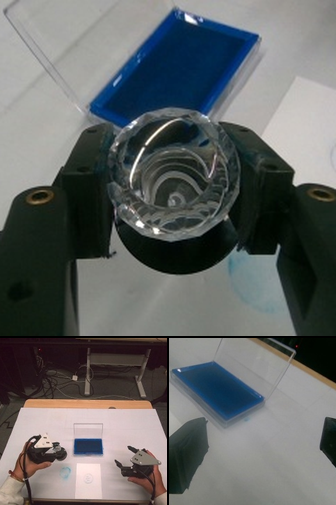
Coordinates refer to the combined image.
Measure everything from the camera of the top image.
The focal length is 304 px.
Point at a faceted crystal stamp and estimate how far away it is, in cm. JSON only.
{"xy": [172, 181], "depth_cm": 9.8}
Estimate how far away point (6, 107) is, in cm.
26.6
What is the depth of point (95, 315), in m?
0.180
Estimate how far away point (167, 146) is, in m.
0.099
